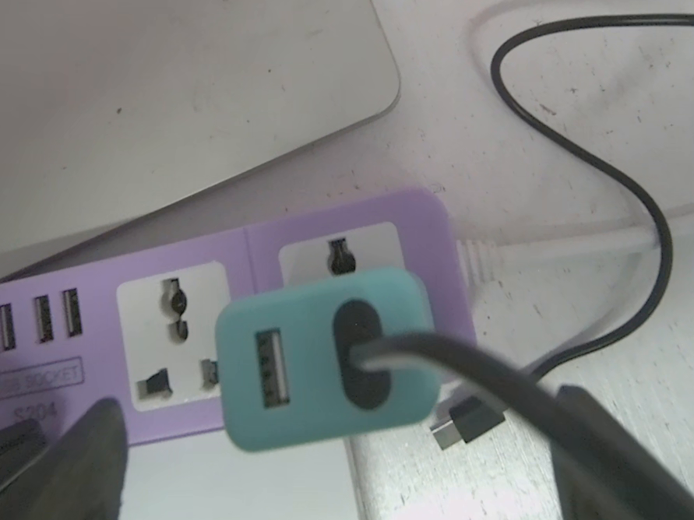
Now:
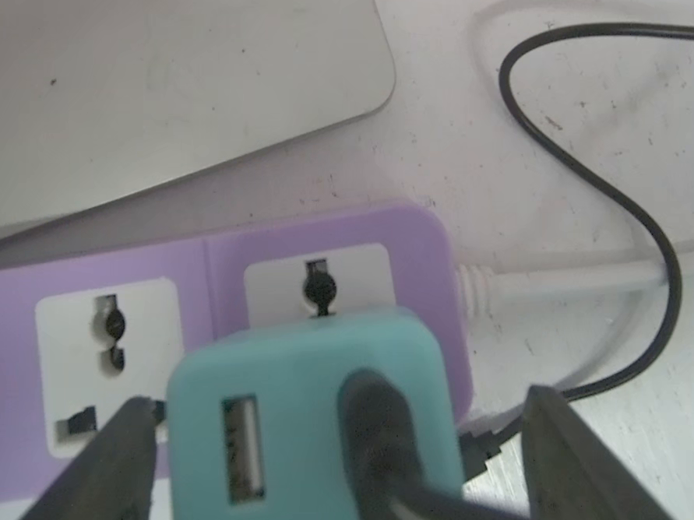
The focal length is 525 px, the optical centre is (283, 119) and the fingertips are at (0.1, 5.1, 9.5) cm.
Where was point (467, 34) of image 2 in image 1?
[464, 37]
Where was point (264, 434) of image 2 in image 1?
[287, 358]
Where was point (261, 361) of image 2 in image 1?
[281, 304]
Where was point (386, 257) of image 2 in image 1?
[395, 233]
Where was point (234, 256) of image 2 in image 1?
[270, 240]
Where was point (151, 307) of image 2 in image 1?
[206, 286]
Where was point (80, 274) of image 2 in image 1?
[149, 262]
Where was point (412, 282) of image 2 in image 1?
[418, 253]
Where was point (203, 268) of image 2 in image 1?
[245, 251]
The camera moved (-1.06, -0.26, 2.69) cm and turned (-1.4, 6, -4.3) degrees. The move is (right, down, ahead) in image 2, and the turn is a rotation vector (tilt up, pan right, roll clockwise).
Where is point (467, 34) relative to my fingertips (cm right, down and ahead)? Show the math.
In image 1: (464, 37)
Lens distortion: small
Corrected for the turn = (464, 37) rotated by (1.4, -6, 4.3) degrees = (411, 38)
Parallax in x = 411 - 467 = -56 px
Pixels from centre = 411 - 283 = 128 px
Depth = (focal length * move right - pixels from centre * move ahead) / parallax = (525 * (-1.06) - 128 * 2.69) / (-56) = (-556.5 - 344.32) / (-56) = -900.82 / (-56) = 16.1 cm
Right of the camera ≈ 5.6 cm
Down from the camera ≈ -2.4 cm
From the fingertips = (right, down, depth) - fingertips = (5.6, -2.4, 16.1) - (0.1, 5.1, 9.5) = (5.5, -7.5, 6.6) cm
Between the fingers? no
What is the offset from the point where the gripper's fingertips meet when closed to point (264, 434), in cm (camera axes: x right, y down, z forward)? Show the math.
In image 1: (287, 358)
Lens distortion: small
Corrected for the turn = (287, 358) rotated by (1.4, -6, 4.3) degrees = (215, 342)
Parallax in y = 342 - 434 = -92 px
Pixels from centre = 342 - 119 = 223 px
Depth = (focal length * move down - pixels from centre * move ahead) / parallax = (525 * (-0.26) - 223 * 2.69) / (-92) = (-136.5 - 599.87) / (-92) = -736.37 / (-92) = 8.0 cm
Right of the camera ≈ -0.3 cm
Down from the camera ≈ 4.5 cm
From the fingertips = (right, down, depth) - fingertips = (-0.3, 4.5, 8.0) - (0.1, 5.1, 9.5) = (-0.4, -0.6, -1.5) cm
Between the fingers? maybe
